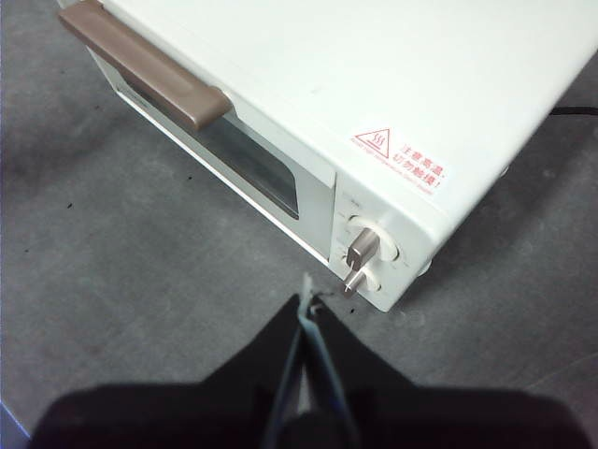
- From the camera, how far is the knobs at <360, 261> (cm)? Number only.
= 24.3
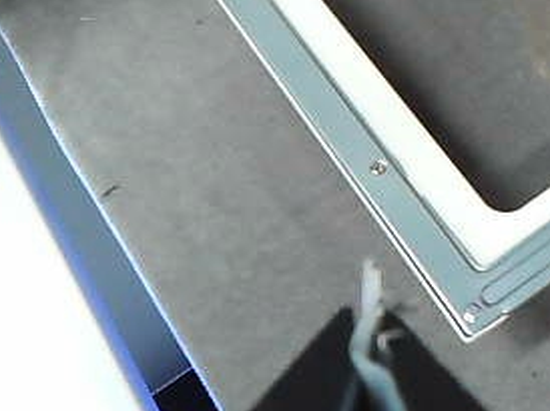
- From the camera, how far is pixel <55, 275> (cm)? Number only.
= 47.1
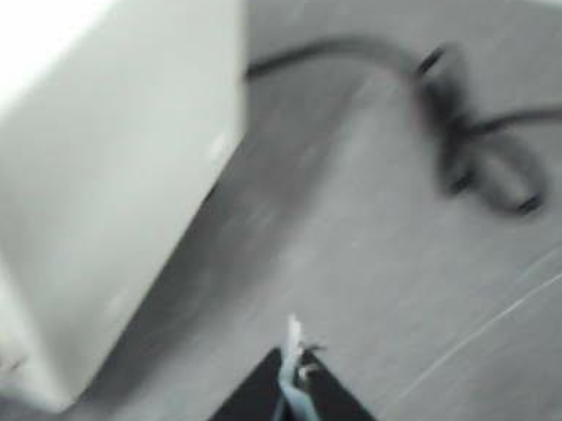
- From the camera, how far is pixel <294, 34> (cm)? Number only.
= 58.4
